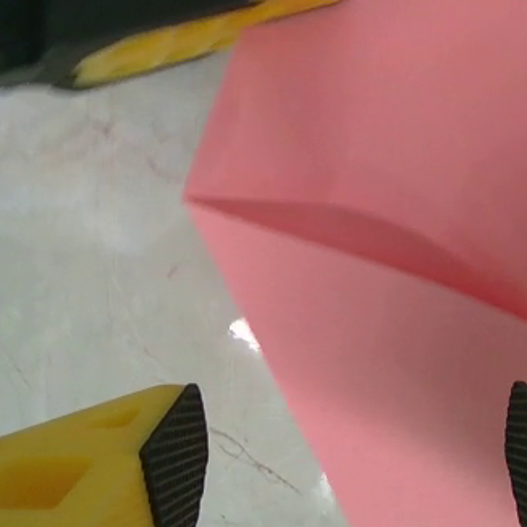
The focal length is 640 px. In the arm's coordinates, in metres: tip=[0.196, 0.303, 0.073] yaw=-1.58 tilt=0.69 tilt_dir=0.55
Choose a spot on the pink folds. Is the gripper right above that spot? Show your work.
Pink folds: at (482, 144)
Going straight down, the gripper lands at: (429, 369)
Error right in the picture ≈ 0.011 m
Error up in the picture ≈ 0.046 m
Picture right, in the arm's axes = (cos(yaw), sin(yaw)) = (cos(-1.58), sin(-1.58)) = (-0.009, -1.000)
Picture up, in the arm's axes = (-sin(yaw), cos(yaw)) = (1.000, -0.009)
Move = error right · picture right + error up · picture up = 0.011 · (-0.009, -1.000) + 0.046 · (1.000, -0.009) = (0.046, -0.011) m
New position = tip + move = (0.196, 0.303) + (0.046, -0.011) = (0.242, 0.292) m
Length of the move = √(0.046² + (-0.011)²) = 0.047 m
Lined up (within 0.02 m)? 0.047 ≥ 0.02, so no
